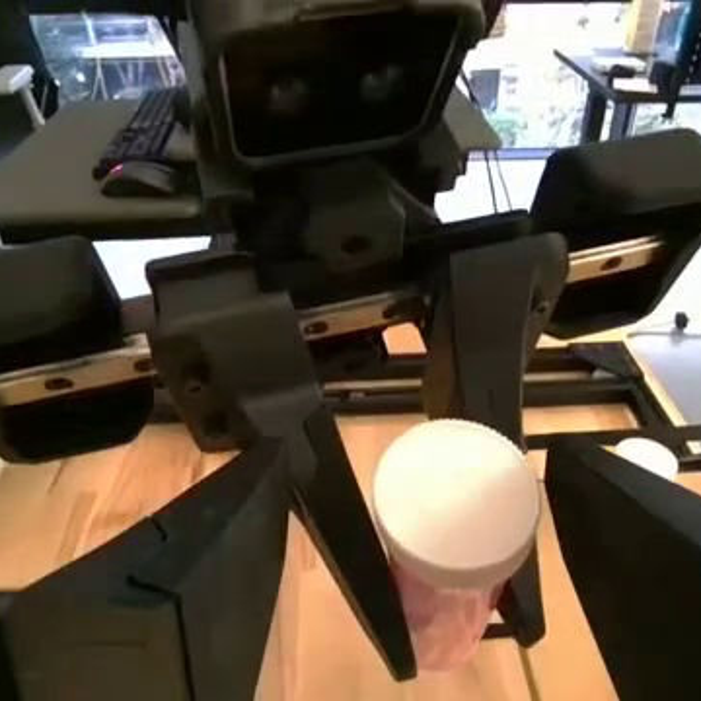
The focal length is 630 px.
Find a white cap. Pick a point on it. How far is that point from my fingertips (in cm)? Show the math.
Where the fingertips would meet: pixel (428, 457), depth ≈ 10.9 cm
White cap: pixel (458, 507), depth ≈ 9.6 cm
Ahead = object depth − fingertip depth = 9.6 − 10.9 = -1.3 cm
Right of the fingertips ≈ 0.3 cm
Down from the fingertips ≈ 0.5 cm
Distance = √(ahead² + right² + down²) = √((-1.3)² + 0.3² + 0.5²) = 1.4 cm
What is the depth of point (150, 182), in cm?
92.1
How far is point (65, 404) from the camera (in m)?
0.17
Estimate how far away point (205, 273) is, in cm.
14.0
